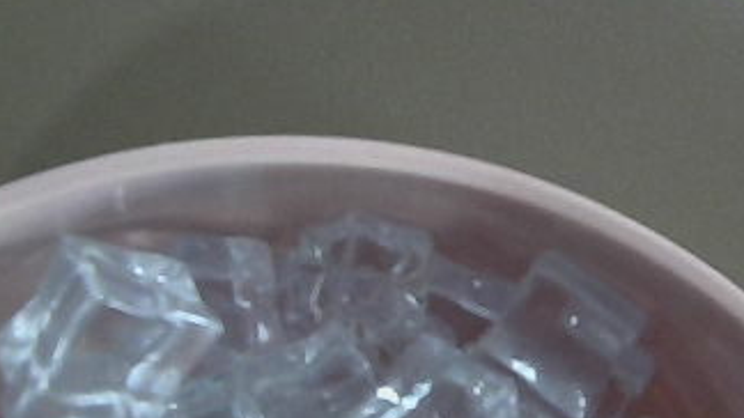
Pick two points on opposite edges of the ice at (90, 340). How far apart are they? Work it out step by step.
Real size ≈ 2.7 cm
Edge pixels: (32, 301), (173, 396)
Apparent size = √((173 - 32)² + (396 - 301)²) = 170 px
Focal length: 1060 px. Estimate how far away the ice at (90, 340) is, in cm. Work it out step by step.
Depth = focal length · real size / apparent size = 1060 · 2.7 / 170 = 16.8 cm
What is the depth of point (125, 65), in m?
0.236
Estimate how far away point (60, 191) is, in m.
0.140
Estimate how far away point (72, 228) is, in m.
0.155
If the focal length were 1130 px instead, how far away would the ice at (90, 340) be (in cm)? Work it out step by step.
Depth = focal length · real size / apparent size = 1130 · 2.7 / 170 = 17.9 cm
